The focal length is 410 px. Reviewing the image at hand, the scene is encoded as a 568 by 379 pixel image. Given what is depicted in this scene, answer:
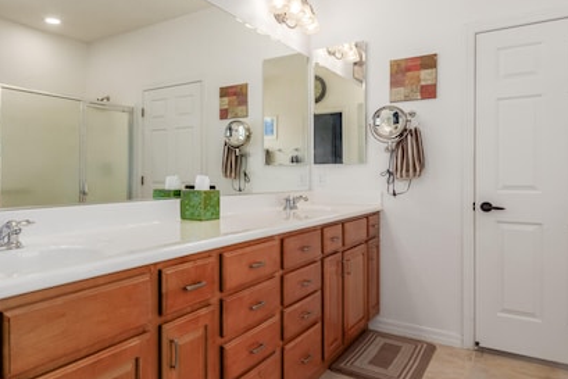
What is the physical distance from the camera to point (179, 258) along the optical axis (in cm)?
122

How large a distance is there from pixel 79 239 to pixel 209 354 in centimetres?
59

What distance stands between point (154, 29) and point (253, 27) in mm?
908

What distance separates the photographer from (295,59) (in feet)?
9.94

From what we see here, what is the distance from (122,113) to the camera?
1.62 m

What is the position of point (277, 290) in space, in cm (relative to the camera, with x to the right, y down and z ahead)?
(-4, 42, 174)

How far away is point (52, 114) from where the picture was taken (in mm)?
1353

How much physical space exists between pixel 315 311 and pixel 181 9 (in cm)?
164

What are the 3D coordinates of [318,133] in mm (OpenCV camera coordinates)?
(247, -434, 3217)

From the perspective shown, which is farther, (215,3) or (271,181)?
(271,181)

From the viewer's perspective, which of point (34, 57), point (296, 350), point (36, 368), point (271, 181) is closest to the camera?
point (36, 368)

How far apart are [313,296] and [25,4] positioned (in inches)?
68.2

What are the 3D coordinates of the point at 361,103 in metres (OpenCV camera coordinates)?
(0.54, -0.63, 3.04)

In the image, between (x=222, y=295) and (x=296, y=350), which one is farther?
(x=296, y=350)

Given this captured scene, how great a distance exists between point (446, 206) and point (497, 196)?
0.29 m

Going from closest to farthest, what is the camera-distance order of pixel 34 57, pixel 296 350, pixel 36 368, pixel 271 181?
pixel 36 368 < pixel 34 57 < pixel 296 350 < pixel 271 181

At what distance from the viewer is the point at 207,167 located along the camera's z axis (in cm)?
213

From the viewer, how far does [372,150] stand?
3036 mm

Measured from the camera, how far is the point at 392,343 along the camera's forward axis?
284cm

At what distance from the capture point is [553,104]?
261 centimetres

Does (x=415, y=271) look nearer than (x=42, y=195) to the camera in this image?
No

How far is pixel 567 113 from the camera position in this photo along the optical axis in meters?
2.59

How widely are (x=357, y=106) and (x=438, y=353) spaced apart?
1.70 metres
